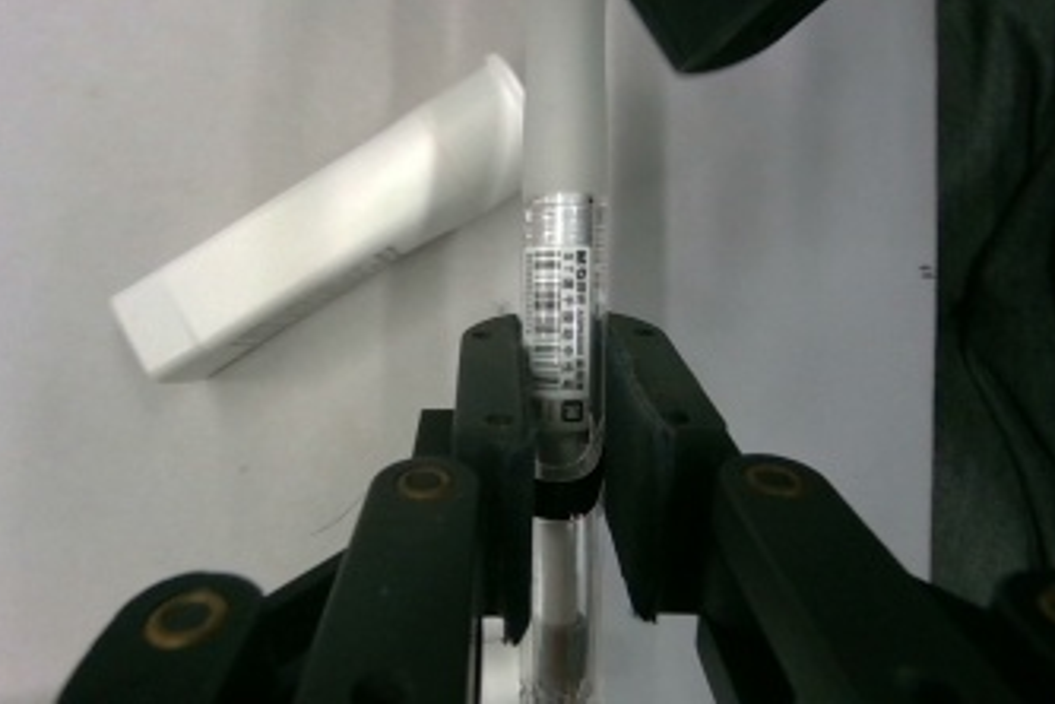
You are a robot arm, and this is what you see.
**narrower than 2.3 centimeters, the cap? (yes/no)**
Yes

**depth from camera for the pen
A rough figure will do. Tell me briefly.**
The range from the camera to the pen is 8 centimeters.

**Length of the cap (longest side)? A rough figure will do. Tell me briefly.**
Lengthwise, the cap comes in at around 2 centimeters.

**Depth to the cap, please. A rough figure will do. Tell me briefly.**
From the viewpoint of this photo, the cap is 13 centimeters away.

